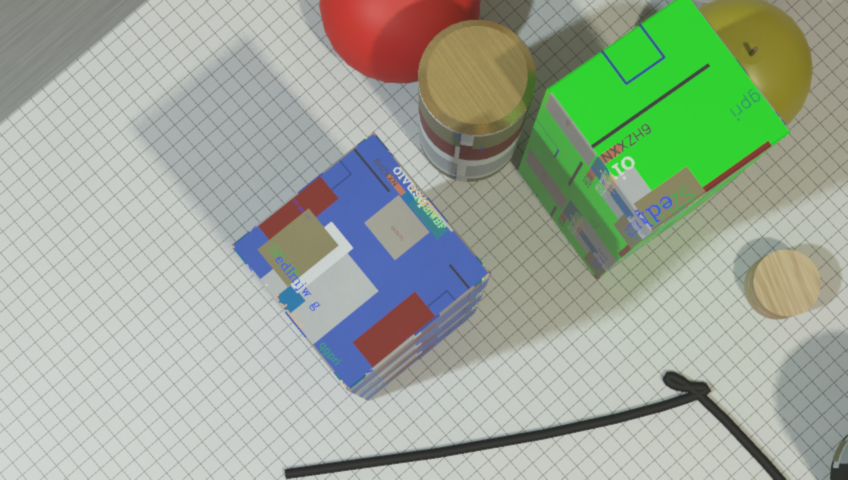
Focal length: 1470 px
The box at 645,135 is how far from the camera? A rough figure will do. I'd say 0.60 metres.
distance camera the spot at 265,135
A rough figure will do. Estimated at 0.79 metres.
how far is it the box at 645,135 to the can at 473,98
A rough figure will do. Around 0.09 metres, point to point.
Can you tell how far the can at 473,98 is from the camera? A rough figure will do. 0.66 metres from the camera.
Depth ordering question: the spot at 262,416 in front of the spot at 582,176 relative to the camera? no
